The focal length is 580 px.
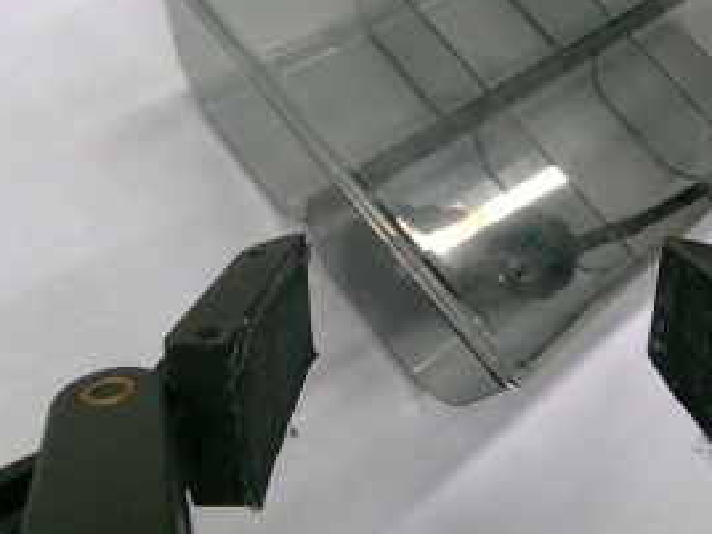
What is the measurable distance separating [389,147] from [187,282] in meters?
0.069

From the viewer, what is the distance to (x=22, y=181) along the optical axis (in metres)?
0.157

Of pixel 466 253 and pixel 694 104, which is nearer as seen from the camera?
pixel 466 253

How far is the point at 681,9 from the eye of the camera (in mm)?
212

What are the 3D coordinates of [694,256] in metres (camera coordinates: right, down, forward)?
(0.053, -0.002, 0.084)

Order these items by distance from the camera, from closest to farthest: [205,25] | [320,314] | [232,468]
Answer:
[232,468] → [205,25] → [320,314]

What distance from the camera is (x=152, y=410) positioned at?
2.65 inches

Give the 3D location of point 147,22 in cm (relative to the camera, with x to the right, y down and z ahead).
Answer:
(-6.2, -7.3, 18.0)

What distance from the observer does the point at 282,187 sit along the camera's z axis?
0.494 ft

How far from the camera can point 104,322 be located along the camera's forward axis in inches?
5.78

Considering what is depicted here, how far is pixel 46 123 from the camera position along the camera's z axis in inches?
6.47

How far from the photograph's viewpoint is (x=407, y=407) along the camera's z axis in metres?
0.148

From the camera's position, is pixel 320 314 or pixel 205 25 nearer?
pixel 205 25

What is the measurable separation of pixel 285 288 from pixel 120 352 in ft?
0.242

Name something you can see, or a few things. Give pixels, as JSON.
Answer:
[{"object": "box", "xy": [527, 96]}]

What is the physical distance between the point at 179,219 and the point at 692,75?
0.192 m

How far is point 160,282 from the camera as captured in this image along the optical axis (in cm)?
15.2

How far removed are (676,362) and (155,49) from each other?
0.163 meters
